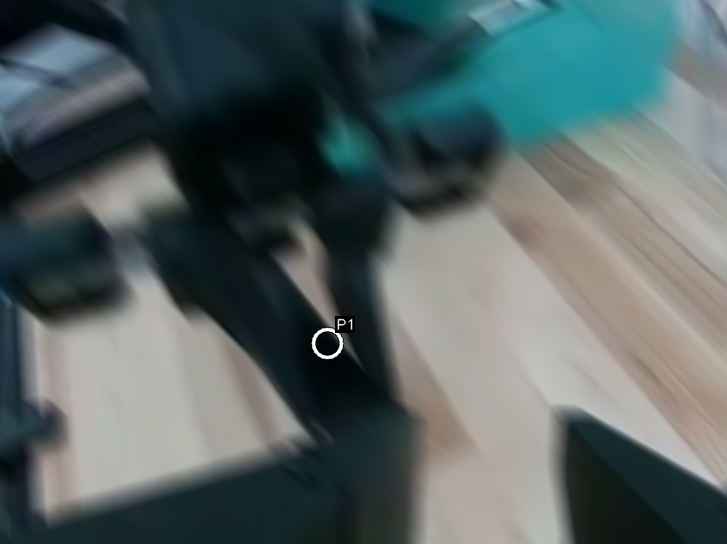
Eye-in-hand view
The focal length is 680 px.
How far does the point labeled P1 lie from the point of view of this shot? 23.3 centimetres
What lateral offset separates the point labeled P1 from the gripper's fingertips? left: 4.6 centimetres
